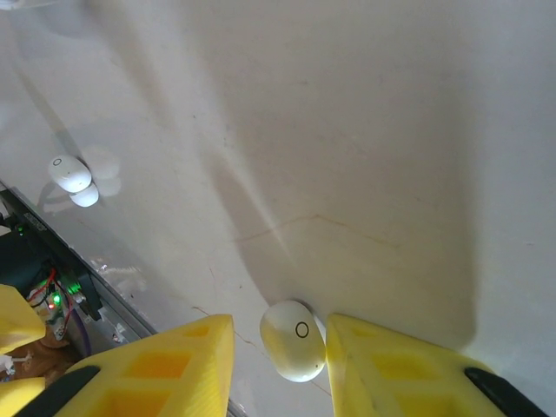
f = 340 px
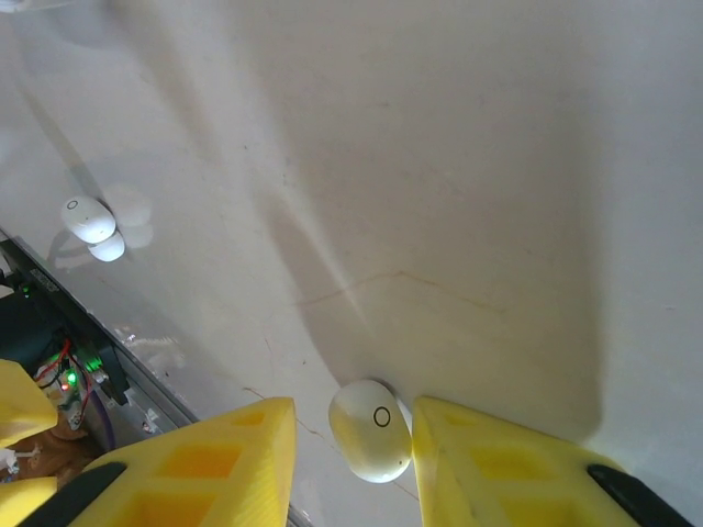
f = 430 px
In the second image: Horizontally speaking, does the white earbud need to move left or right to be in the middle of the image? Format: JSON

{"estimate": "right"}

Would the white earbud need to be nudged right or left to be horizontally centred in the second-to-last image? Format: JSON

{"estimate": "right"}

